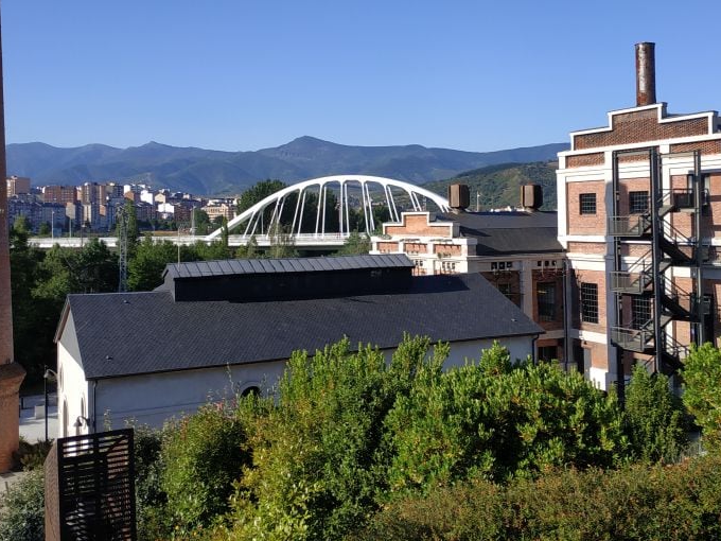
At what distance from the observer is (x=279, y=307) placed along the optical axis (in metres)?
31.2

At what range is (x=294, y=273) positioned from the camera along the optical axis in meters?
32.4

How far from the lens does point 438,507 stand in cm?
1216

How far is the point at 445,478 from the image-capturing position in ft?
47.9

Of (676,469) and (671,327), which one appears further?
(671,327)

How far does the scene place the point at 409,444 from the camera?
15.2 meters

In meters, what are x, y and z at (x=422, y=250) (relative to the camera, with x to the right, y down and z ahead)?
(3.89, -1.25, 45.44)

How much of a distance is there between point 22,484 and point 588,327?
29.7m

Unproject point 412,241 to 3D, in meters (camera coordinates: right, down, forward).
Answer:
(3.35, -1.87, 46.17)

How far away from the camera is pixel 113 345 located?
89.1 ft

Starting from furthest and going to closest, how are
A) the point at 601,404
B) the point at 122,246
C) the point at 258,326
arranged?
1. the point at 122,246
2. the point at 258,326
3. the point at 601,404

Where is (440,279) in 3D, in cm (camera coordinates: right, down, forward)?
(397, 42, 3603)

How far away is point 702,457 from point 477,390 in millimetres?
4713

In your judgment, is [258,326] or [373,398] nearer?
[373,398]

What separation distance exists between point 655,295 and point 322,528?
893 inches

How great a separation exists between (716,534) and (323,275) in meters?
23.0

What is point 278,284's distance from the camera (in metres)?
32.2

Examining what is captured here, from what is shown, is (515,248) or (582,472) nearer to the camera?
(582,472)

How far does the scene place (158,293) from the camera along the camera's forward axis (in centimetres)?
3120

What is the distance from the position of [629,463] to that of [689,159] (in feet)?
73.6

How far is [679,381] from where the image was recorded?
113 feet

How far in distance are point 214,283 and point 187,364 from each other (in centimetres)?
508

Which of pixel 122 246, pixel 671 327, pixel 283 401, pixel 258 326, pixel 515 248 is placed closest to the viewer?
pixel 283 401
